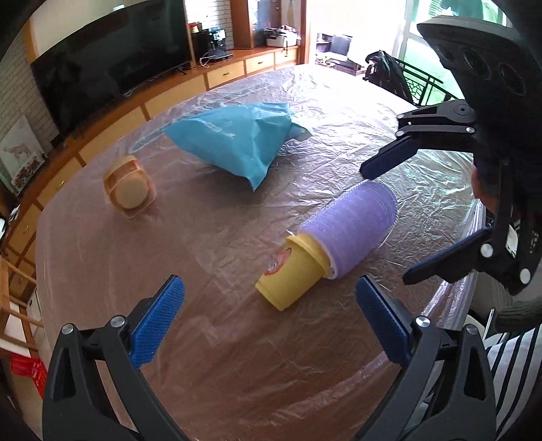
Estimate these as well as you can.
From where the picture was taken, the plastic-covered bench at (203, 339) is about 116 millimeters away.
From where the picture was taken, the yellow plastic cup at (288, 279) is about 115 millimeters away.
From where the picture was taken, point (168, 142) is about 229 millimeters away.
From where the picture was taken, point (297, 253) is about 117 millimeters away.
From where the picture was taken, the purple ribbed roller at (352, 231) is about 118 millimeters away.
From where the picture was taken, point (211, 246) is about 153 millimeters away.
